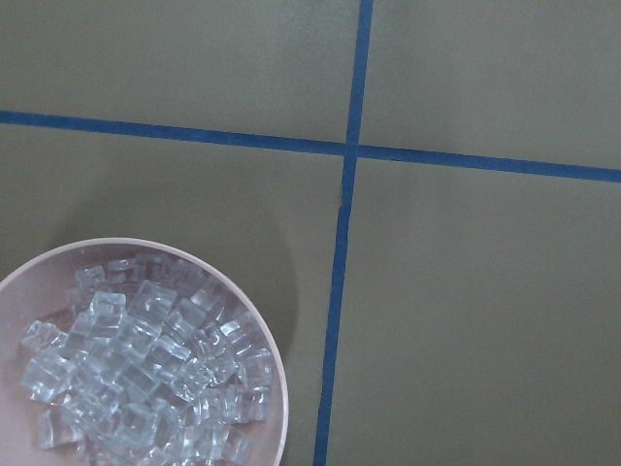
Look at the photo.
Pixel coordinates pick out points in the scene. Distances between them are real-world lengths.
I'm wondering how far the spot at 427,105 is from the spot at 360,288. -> 0.155 m.
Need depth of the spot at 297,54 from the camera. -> 0.354 m.
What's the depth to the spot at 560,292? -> 0.359 m.
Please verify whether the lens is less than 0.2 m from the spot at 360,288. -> No.
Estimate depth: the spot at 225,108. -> 0.355 m.
